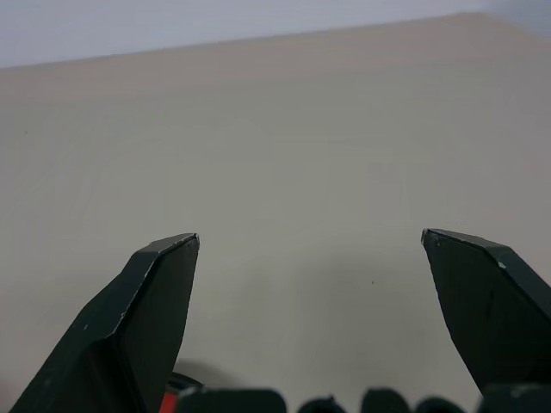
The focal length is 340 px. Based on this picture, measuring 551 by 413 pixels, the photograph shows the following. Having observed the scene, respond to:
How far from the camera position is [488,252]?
0.241 ft

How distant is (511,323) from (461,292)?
1.7cm

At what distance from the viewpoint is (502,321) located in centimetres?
6.8

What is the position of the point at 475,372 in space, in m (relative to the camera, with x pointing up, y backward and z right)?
(-0.038, -0.077, 0.047)

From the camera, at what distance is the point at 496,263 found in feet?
0.231

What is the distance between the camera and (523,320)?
2.49 inches

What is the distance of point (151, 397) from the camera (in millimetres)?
68

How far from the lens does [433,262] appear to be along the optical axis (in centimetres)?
9.7

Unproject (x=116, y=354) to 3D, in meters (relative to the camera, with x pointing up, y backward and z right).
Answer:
(-0.025, -0.058, -0.026)

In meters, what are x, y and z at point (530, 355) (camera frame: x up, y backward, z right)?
(-0.028, -0.062, 0.048)

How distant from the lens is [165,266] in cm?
7.5

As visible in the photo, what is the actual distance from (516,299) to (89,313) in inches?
3.16

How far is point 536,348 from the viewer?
6.1 cm

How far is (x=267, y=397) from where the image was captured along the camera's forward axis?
4.9cm
